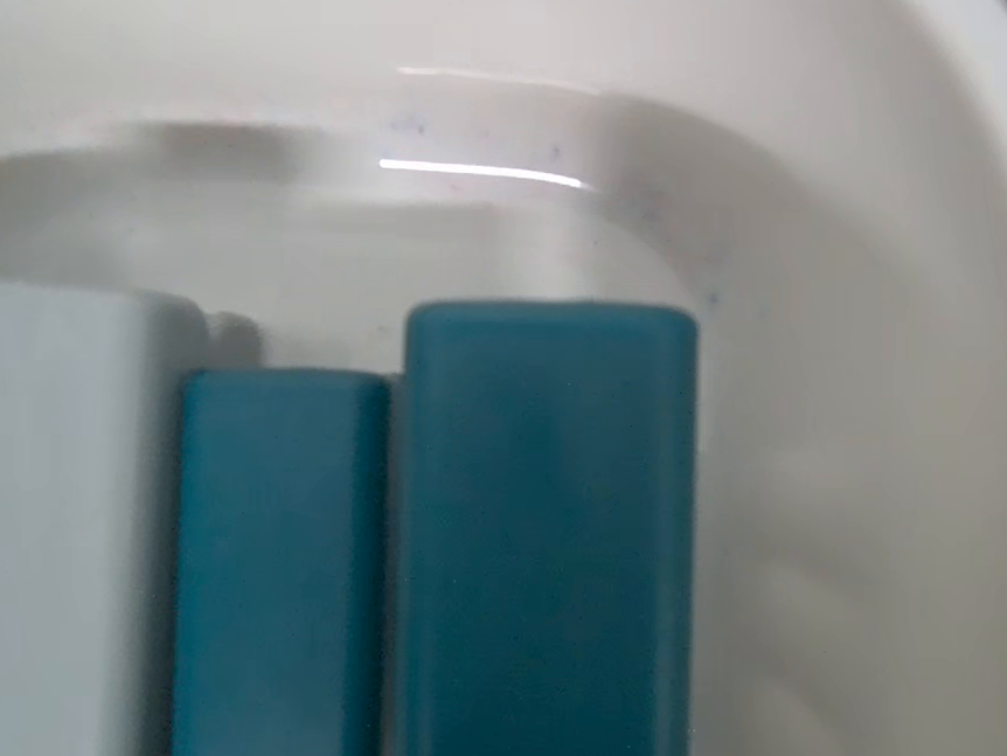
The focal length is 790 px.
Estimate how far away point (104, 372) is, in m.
0.094
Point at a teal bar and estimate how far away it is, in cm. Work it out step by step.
Pixel: (541, 617)
Opposite edges: (399, 712), (686, 718)
Size in pixels = sqrt((686 - 399)^2 + (718 - 712)^2) = 287 px
True size ≈ 2.6 cm
Depth = focal length * true size / size in pixels = 790 * 2.6 / 287 = 7.2 cm
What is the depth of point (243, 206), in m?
0.129
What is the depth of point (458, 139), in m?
0.123
